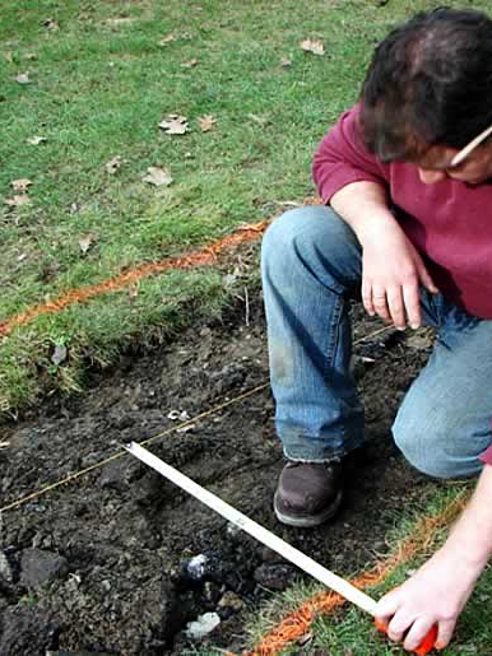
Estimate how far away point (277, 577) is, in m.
2.223
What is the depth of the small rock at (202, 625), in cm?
212.9
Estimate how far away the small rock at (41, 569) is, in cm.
225.4
